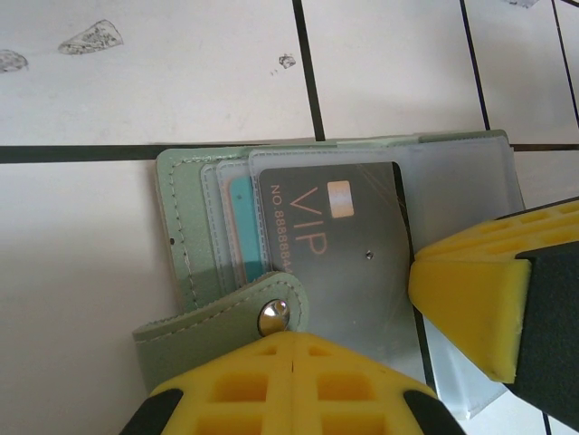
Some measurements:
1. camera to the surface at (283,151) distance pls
4.1 inches
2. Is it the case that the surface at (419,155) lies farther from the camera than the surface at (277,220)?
yes
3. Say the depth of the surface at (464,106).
6.4 inches
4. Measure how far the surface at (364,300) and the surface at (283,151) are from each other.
2.0 inches
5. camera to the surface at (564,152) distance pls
8.1 inches
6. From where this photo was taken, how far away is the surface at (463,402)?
5.0 inches
